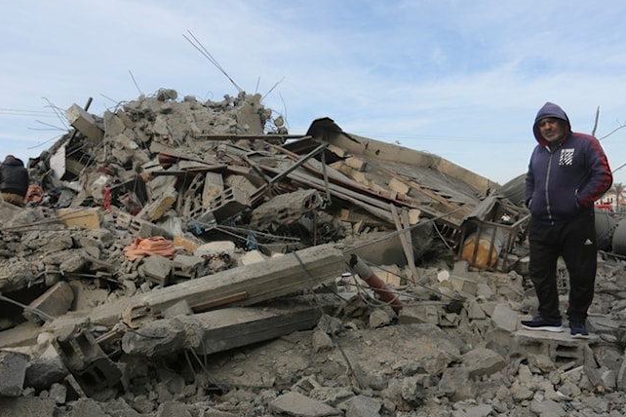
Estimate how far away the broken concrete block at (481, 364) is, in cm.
430.1
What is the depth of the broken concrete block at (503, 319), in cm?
527.3
